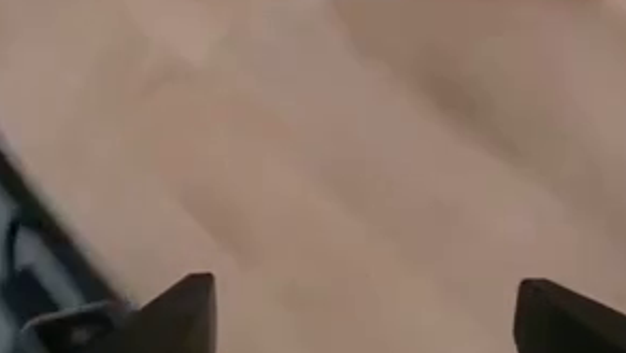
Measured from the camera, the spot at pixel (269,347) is 26 centimetres away.
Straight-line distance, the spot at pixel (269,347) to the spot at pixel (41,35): 19 centimetres.
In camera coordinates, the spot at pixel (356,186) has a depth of 24 centimetres.
